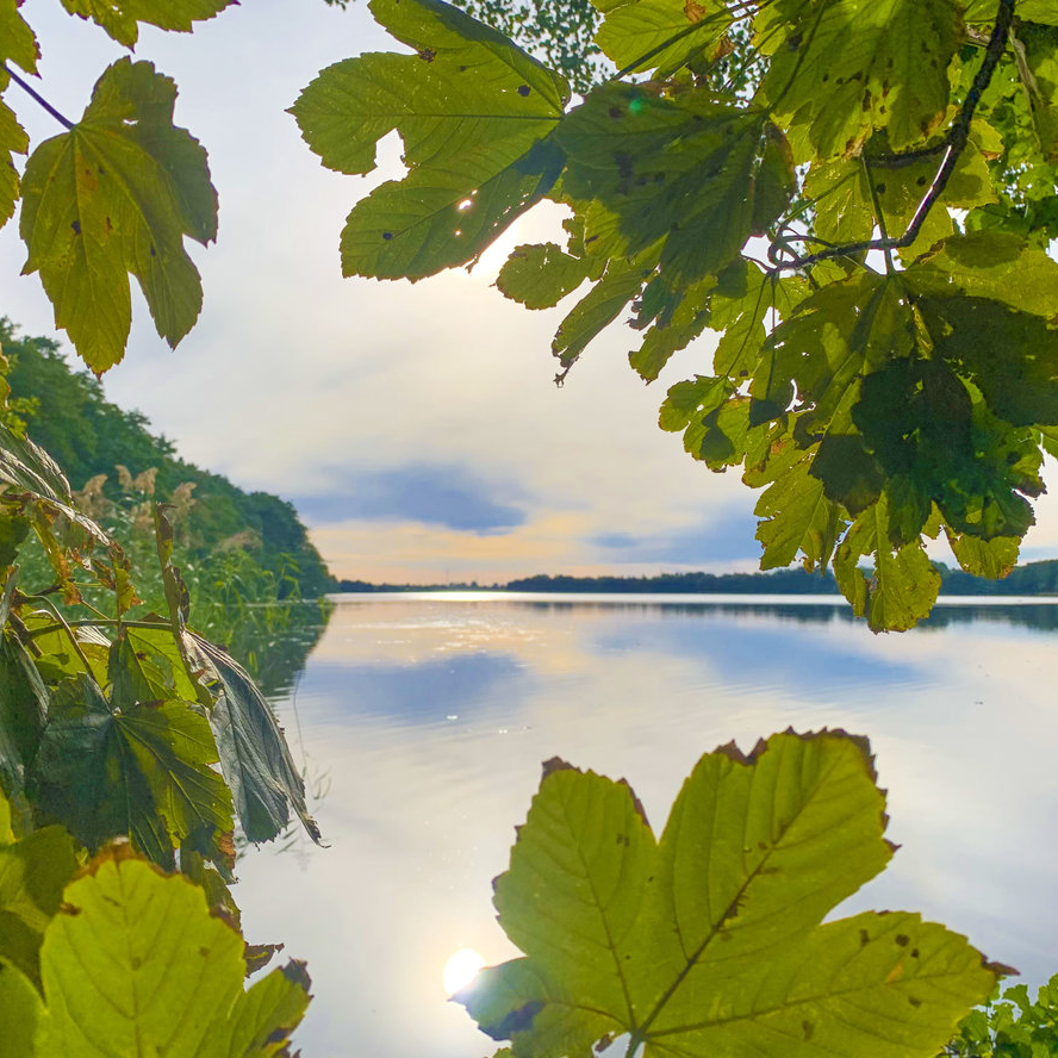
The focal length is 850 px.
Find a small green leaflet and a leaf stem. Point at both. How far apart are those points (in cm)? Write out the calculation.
Small green leaflet: at (118, 213), depth ≈ 43.1 cm
Leaf stem: at (878, 216), depth ≈ 32.2 cm
Gap across the image ≈ 34.5 cm
Depth gap = 43.1 − 32.2 = 10.9 cm
Total distance = √(gap across the image² + depth gap²) = √(34.5² + 10.9²) = 36.2 cm
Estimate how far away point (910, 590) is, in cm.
39.2
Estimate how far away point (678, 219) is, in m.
0.287
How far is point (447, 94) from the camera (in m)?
0.320
